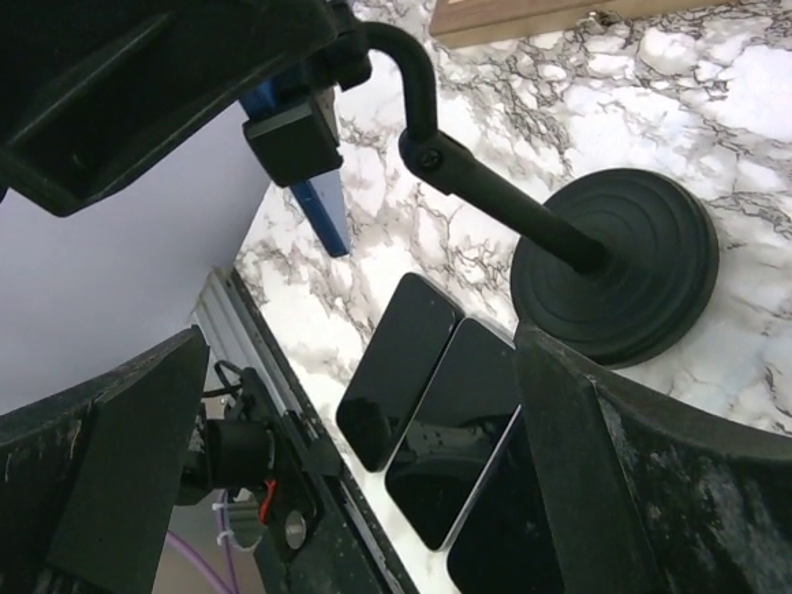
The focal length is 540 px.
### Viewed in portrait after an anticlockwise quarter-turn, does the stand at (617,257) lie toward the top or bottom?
top

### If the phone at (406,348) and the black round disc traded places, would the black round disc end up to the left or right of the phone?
left

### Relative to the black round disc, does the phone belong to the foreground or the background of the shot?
the background

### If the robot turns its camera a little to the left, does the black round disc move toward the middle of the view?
no

